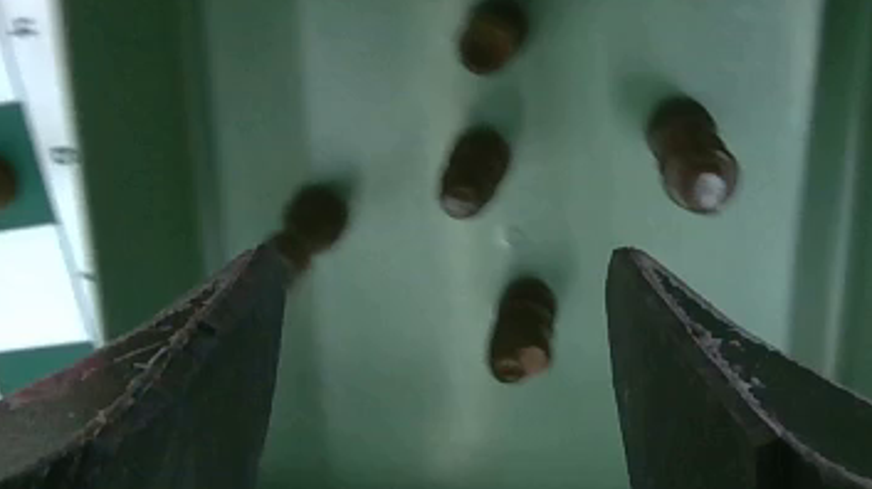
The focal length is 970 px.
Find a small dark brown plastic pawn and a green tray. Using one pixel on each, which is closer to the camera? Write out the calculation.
Small dark brown plastic pawn: pixel (697, 166), depth: about 22.0 cm
Green tray: pixel (263, 20), depth: about 26.7 cm
Compare the depths: 22.0 < 26.7
Answer: small dark brown plastic pawn
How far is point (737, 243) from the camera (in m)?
0.26
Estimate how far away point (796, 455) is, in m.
0.07
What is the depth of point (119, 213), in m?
0.23
